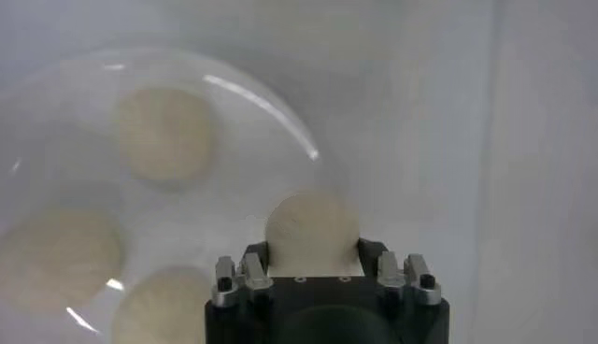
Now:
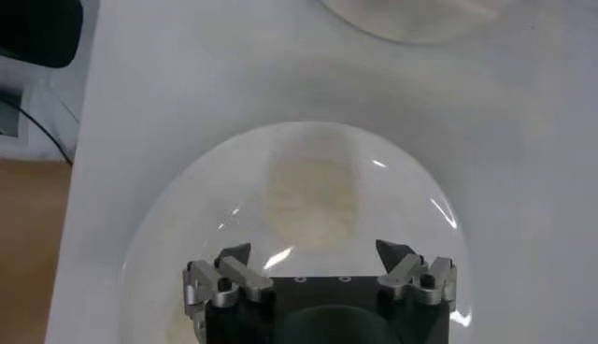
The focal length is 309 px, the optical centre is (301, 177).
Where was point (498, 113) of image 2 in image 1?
[369, 57]
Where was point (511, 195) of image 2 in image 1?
[382, 136]
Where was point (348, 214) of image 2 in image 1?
[209, 146]
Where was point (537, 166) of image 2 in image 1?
[408, 110]
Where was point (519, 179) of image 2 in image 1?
[390, 121]
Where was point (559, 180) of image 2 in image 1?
[429, 124]
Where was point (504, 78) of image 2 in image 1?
[375, 25]
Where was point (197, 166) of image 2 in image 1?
[27, 86]
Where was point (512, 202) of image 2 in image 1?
[383, 142]
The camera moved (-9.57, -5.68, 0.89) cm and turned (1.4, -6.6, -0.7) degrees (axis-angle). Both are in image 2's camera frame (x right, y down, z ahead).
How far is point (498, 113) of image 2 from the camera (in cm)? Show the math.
Match in image 1: (369, 57)
Lens distortion: small
Without the rotation = (369, 57) rotated by (-1.4, 6.6, 0.7) degrees = (408, 63)
Shift in x = 408 − 498 = -90 px
Pixels from centre = 408 − 301 = 107 px
Depth = (focal length × move right − pixels from centre × move ahead) / shift = (309 × (-9.57) − 107 × 0.89) / (-90) = (-2957.13 − 95.23) / (-90) = -3052.36 / (-90) = 33.9 cm
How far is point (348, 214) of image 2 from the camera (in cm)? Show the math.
Match in image 1: (209, 146)
Lens distortion: small
Without the rotation = (209, 146) rotated by (-1.4, 6.6, 0.7) degrees = (247, 153)
Shift in x = 247 − 348 = -101 px
Pixels from centre = 247 − 301 = -54 px
Depth = (focal length × move right − pixels from centre × move ahead) / shift = (309 × (-9.57) − (-54) × 0.89) / (-101) = (-2957.13 − (-48.06)) / (-101) = -2909.07 / (-101) = 28.8 cm
